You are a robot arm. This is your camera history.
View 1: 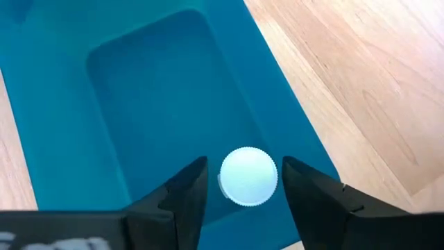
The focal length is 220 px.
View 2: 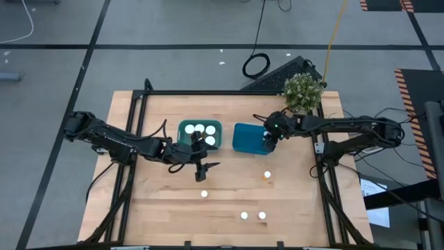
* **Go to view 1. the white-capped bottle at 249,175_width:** 1 inch
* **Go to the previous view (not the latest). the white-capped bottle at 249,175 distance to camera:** 4 inches
